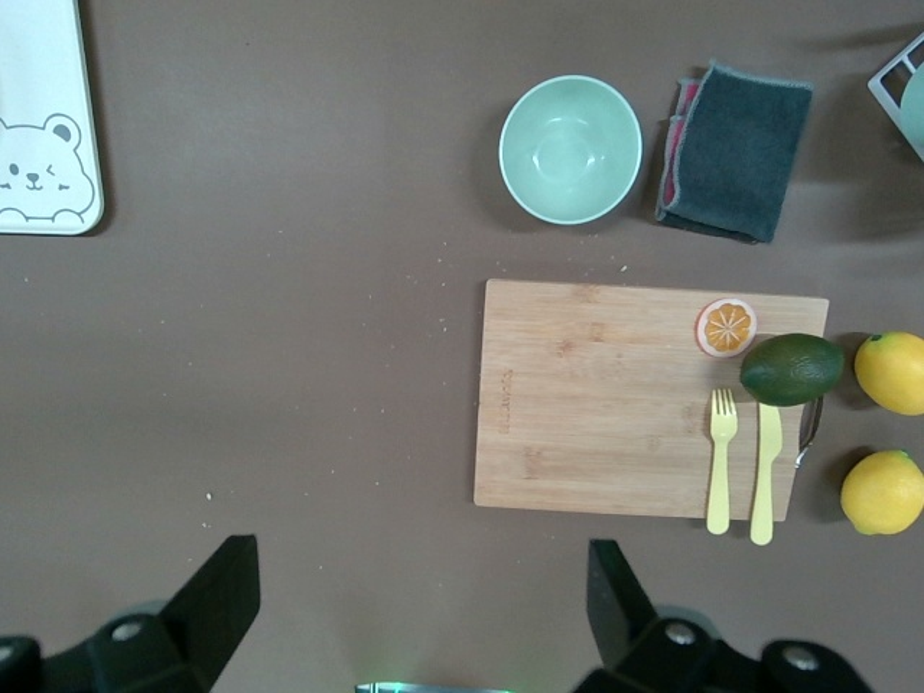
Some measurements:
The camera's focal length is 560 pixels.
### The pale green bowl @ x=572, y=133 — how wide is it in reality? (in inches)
4.7

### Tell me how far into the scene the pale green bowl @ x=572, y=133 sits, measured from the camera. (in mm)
499

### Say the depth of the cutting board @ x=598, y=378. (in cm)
55.2

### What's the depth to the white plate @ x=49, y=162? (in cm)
53.5

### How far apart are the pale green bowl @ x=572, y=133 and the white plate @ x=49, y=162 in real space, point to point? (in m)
0.499

